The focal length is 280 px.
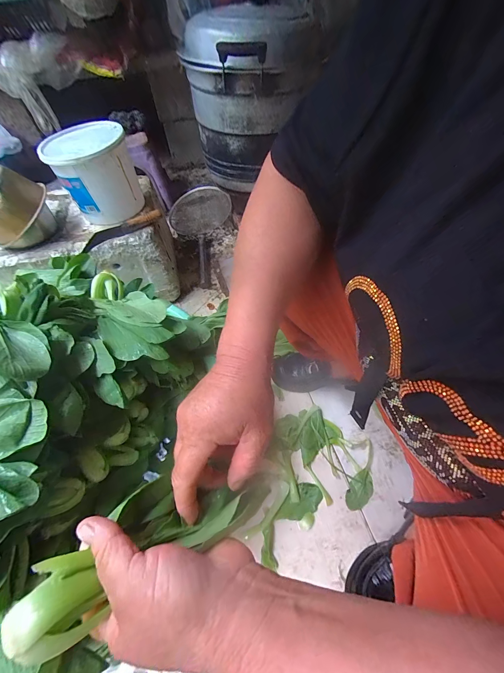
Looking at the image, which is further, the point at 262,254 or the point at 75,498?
the point at 75,498

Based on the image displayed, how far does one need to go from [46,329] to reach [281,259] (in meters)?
0.316

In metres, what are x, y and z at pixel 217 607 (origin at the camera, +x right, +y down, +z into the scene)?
(-0.019, 0.147, 0.151)

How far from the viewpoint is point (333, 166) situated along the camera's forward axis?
0.213 m

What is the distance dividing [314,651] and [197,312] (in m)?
0.785

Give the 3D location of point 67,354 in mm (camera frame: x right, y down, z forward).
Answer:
(-243, 24, 365)

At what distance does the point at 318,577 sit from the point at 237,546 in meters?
0.427

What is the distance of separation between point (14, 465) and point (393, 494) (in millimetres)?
619

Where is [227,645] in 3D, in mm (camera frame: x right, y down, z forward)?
(-13, 158, 142)

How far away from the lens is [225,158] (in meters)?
0.789

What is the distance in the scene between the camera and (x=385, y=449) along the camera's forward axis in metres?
0.601

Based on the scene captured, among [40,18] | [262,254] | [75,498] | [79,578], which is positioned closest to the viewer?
[79,578]

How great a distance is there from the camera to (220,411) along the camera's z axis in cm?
21.8

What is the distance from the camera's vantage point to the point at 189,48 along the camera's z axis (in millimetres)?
619

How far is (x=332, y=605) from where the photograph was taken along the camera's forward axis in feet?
0.511

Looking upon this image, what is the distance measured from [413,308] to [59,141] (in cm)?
83.9

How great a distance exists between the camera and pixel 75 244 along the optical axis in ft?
2.196

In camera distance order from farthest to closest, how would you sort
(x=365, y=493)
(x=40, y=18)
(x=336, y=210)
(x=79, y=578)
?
(x=40, y=18)
(x=365, y=493)
(x=336, y=210)
(x=79, y=578)

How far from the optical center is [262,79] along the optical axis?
618 mm

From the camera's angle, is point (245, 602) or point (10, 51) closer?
point (245, 602)

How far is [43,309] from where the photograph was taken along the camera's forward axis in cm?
35.4

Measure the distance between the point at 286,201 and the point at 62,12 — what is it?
1.166 m

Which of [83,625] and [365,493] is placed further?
[365,493]
